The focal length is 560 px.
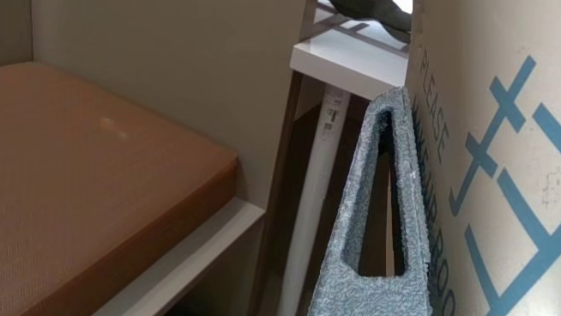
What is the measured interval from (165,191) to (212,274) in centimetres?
30.5

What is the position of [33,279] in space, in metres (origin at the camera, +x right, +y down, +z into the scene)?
(-0.242, 0.121, 0.615)

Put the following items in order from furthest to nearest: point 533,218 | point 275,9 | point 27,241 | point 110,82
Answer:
point 110,82 → point 275,9 → point 27,241 → point 533,218

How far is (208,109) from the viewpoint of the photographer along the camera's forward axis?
89.7 centimetres

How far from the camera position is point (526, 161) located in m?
0.076

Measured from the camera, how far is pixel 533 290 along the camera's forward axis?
0.238 feet

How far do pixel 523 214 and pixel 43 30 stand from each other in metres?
1.040

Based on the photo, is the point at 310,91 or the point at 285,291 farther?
the point at 285,291

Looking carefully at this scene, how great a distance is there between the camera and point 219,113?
89.0 centimetres

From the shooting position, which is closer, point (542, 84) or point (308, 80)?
point (542, 84)

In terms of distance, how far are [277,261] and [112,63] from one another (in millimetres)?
461

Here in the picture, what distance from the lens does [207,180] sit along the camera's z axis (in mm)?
829

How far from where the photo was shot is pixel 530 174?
7.4 centimetres

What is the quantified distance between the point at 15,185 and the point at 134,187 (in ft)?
0.435

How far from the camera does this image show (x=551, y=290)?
7.0 centimetres

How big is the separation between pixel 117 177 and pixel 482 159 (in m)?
0.734

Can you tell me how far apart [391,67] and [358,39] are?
9.7 cm

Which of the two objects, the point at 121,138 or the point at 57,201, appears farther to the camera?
the point at 121,138

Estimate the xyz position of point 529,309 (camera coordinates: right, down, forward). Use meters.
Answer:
(0.034, 0.021, 0.073)

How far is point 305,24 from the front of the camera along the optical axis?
76.5cm

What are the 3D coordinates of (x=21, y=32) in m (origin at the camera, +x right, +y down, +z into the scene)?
(-0.421, -0.211, 1.000)

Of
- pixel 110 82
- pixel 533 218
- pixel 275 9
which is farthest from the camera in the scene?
pixel 110 82

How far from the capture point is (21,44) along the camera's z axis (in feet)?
3.305
